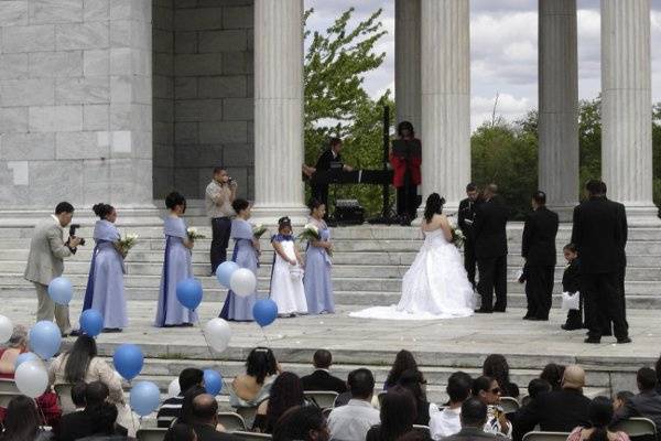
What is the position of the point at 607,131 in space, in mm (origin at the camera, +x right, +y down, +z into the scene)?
(5058, -1619, 32781)

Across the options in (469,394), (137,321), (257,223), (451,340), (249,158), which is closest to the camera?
(469,394)

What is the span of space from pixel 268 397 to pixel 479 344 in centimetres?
779

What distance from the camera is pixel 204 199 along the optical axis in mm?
41094

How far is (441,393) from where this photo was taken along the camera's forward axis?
21141 millimetres

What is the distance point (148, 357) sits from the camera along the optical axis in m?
23.8

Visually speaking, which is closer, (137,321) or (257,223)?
(137,321)

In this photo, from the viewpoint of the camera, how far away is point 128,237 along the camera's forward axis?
26859 millimetres

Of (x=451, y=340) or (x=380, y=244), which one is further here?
(x=380, y=244)

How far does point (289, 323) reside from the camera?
28.0 meters

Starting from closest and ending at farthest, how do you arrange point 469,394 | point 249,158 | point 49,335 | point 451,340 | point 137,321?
point 469,394 < point 49,335 < point 451,340 < point 137,321 < point 249,158

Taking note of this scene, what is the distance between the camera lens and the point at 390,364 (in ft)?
73.1

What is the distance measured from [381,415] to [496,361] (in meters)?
3.60

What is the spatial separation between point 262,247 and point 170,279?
6753mm

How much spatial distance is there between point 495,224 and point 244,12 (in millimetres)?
13750

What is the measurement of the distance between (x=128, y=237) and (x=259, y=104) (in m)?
8.26

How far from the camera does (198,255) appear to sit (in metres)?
34.2

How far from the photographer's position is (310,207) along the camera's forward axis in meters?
30.7

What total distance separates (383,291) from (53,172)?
8.47 metres

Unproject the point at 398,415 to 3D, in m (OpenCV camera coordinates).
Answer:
(0.48, 1.39, 12.81)

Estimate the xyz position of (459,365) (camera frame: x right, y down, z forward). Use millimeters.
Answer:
(1576, 1764, 21859)

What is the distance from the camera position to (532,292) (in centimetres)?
2769

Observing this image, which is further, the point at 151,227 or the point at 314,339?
the point at 151,227
